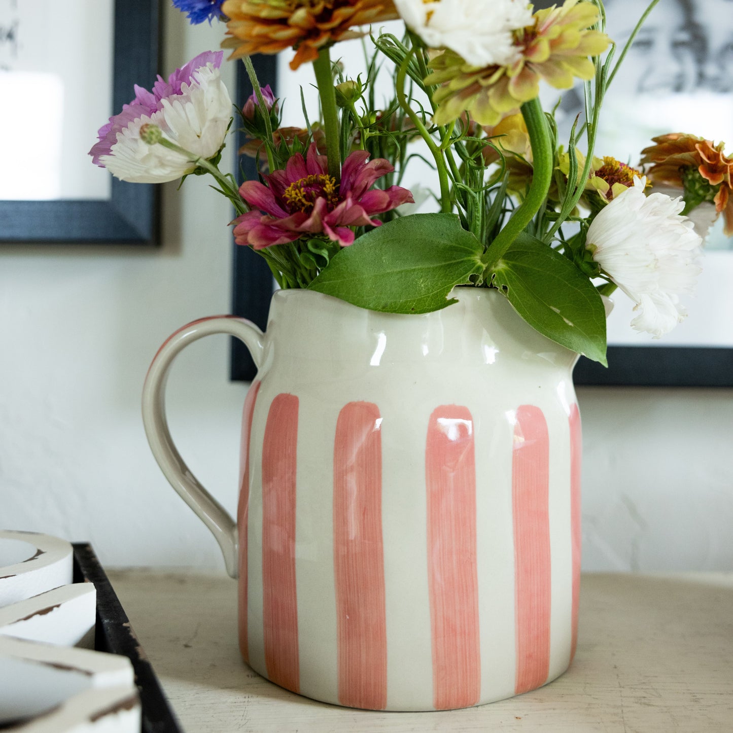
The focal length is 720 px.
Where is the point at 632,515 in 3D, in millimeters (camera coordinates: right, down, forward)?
(217, 121, 587)

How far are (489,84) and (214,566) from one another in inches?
17.8

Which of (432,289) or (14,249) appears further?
(14,249)

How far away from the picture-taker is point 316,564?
335 millimetres

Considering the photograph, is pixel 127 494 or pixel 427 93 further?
pixel 127 494

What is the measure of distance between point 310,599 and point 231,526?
0.28 feet

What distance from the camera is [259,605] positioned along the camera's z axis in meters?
0.36

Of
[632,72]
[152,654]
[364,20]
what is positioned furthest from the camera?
[632,72]

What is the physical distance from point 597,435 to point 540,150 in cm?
34

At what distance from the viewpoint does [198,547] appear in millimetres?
587

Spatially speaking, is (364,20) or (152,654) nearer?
(364,20)

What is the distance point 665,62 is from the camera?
54 centimetres

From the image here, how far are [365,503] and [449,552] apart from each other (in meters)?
0.04

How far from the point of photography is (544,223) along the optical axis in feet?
1.25

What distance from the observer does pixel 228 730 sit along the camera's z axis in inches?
12.8

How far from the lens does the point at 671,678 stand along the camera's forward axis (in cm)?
39

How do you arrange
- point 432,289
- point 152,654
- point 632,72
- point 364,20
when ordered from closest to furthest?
point 364,20 → point 432,289 → point 152,654 → point 632,72

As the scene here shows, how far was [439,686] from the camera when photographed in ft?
1.09

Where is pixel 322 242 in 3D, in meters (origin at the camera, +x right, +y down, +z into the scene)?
(-0.02, -0.06, 0.33)

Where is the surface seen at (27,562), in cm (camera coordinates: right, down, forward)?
(-16, 9, 34)

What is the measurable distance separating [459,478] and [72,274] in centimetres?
39

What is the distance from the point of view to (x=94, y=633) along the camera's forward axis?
30cm

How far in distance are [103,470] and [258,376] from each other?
10.5 inches
